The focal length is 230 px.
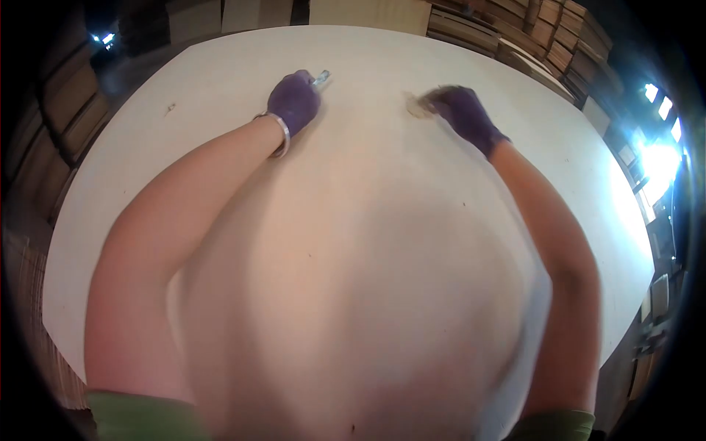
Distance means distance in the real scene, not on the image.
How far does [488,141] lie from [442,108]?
96 millimetres

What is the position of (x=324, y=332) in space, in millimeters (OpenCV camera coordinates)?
(-20, 108, 187)

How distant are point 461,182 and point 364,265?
18.6cm

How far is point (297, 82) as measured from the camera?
27.5 cm

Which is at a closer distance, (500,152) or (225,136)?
(225,136)

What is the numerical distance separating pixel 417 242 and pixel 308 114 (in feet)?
0.670

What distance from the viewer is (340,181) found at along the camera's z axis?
26.7 centimetres

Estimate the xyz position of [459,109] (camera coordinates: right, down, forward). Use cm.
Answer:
(16.4, -15.1, 27.3)

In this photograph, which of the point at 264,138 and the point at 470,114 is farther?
the point at 470,114

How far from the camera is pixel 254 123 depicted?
0.689ft

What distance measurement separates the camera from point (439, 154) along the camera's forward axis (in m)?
0.310

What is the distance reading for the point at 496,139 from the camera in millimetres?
237

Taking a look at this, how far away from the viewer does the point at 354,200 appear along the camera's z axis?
0.838ft

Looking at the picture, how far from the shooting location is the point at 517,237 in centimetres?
24.6

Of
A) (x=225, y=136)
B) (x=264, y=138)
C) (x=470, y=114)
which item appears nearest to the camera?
(x=225, y=136)

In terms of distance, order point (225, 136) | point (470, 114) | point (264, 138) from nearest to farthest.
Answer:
point (225, 136) → point (264, 138) → point (470, 114)

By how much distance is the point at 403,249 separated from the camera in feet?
0.750

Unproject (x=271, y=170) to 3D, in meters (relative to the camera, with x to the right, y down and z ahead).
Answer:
(-0.093, -0.054, 0.267)

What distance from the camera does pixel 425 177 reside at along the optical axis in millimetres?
283

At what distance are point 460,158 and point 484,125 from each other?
2.92 inches

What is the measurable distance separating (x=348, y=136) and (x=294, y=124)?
8.6 centimetres

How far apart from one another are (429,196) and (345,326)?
0.594 feet
